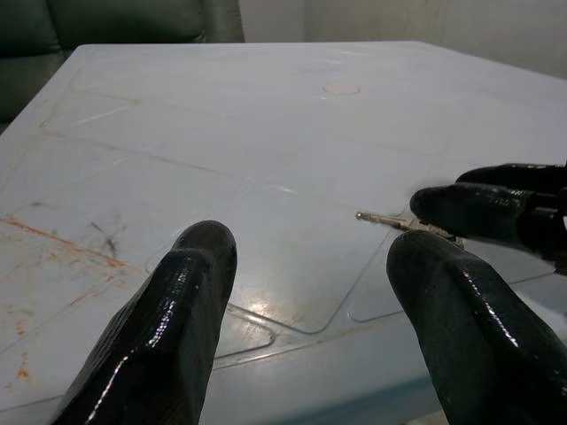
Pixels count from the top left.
[INFO] closest to lens, the point at x=9, y=130 or the point at x=50, y=281: the point at x=50, y=281
[INFO] measured depth of the point at x=447, y=300: 3 inches
[INFO] far object the point at x=348, y=203 vs the point at x=44, y=170: the point at x=44, y=170
[INFO] distance from camera to the point at x=445, y=177: 11 inches
[INFO] the point at x=9, y=130 ↔ the point at x=44, y=170 distance: 5 inches
